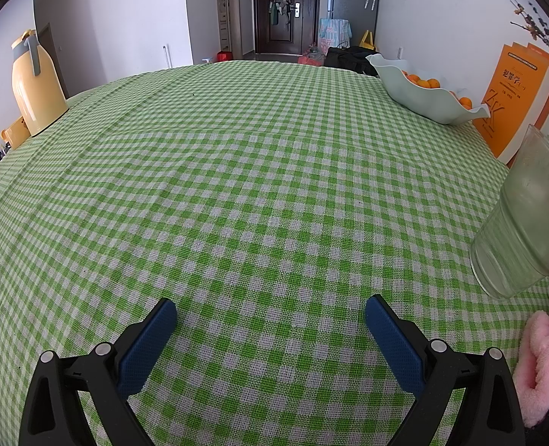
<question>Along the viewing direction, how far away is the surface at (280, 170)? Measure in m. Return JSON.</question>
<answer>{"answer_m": 0.17}</answer>
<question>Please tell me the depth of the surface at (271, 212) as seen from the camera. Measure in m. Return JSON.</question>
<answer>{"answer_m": 0.15}</answer>
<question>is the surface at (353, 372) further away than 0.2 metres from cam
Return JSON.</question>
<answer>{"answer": false}</answer>
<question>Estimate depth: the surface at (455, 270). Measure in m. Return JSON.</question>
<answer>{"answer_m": 0.12}</answer>
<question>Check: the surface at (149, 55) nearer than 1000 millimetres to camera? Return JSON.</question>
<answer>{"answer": false}</answer>
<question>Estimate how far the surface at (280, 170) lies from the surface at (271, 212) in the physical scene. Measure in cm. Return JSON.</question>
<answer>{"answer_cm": 4}</answer>
